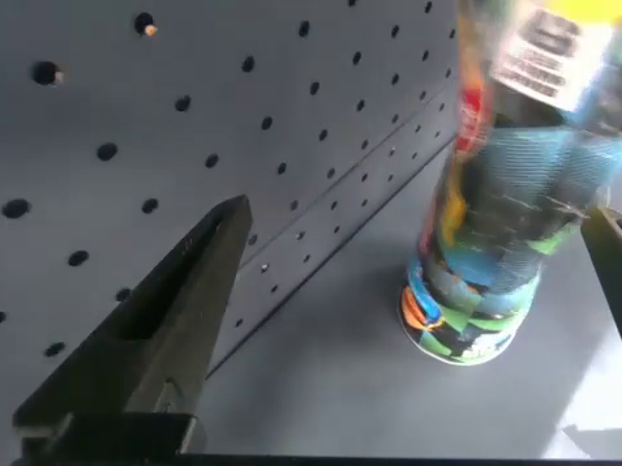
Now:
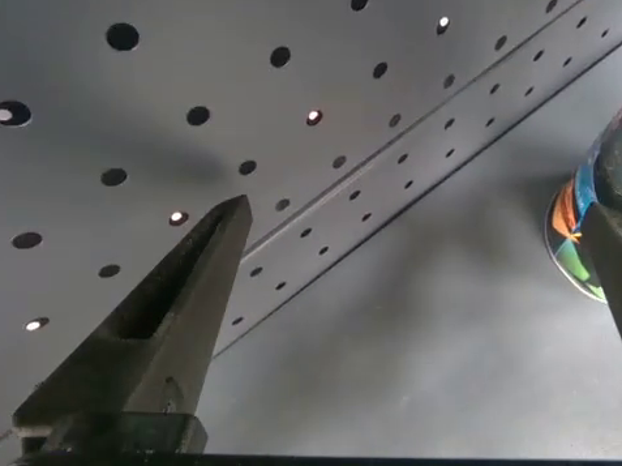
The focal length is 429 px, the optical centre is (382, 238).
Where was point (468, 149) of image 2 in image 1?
[323, 252]
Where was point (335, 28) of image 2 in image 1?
[195, 180]
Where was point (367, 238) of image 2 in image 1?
[243, 345]
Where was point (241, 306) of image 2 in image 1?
hidden
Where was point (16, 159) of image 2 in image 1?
out of view
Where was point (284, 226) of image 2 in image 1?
hidden
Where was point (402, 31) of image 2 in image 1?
[251, 176]
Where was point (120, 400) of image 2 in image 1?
on the gripper
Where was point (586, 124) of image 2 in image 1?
[414, 222]
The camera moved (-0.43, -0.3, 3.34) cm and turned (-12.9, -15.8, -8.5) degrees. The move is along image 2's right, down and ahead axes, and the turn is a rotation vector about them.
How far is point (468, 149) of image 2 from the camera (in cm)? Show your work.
Match in image 1: (323, 252)
Lens distortion: small
Corrected for the turn = (323, 252) rotated by (12.9, 15.8, 8.5) degrees = (448, 154)
Parallax in x = 448 − 468 = -20 px
Pixels from centre = 448 − 382 = 66 px
Depth = (focal length × move right − pixels from centre × move ahead) ÷ parallax = (429 × (-0.43) − 66 × 3.34) ÷ (-20) = (-184.47 − 220.44) ÷ (-20) = -404.91 ÷ (-20) = 20.2 cm
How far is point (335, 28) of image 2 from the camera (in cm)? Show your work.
Match in image 1: (195, 180)
Lens distortion: small
Corrected for the turn = (195, 180) rotated by (12.9, 15.8, 8.5) degrees = (334, 66)
Parallax in y = 66 − 28 = 38 px
Pixels from centre = 66 − 238 = -172 px
Depth = (focal length × move down − pixels from centre × move ahead) ÷ parallax = (429 × (-0.3) − (-172) × 3.34) ÷ 38 = (-128.7 − (-574.48)) ÷ 38 = 445.78 ÷ 38 = 11.7 cm
